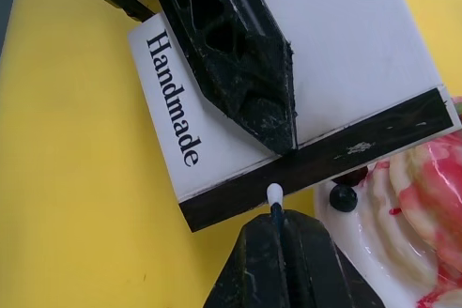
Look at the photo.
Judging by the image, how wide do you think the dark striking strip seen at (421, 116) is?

0.011 m

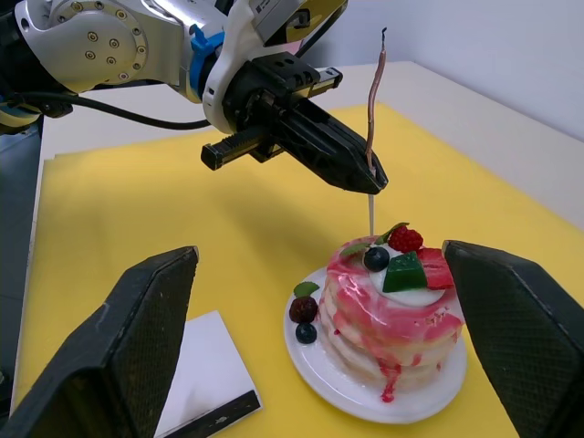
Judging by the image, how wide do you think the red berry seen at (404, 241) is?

0.018 m

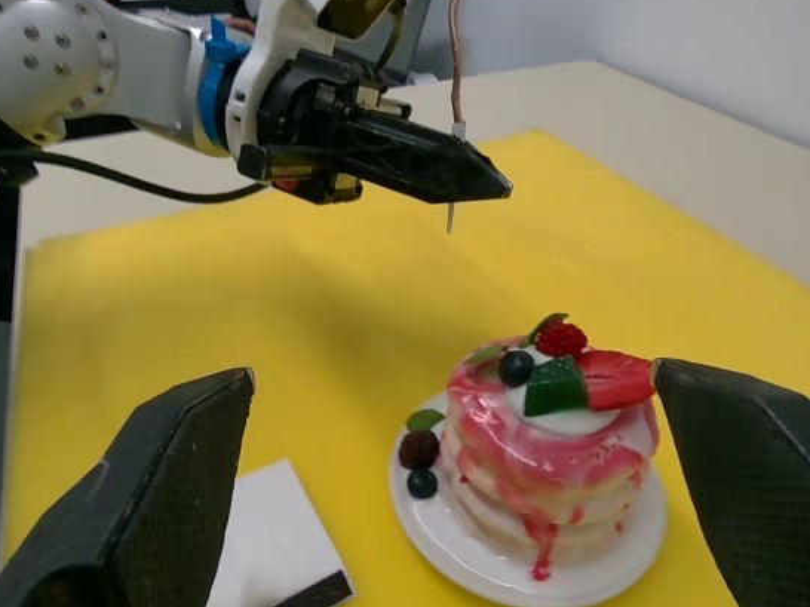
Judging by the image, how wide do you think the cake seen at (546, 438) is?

0.086 m

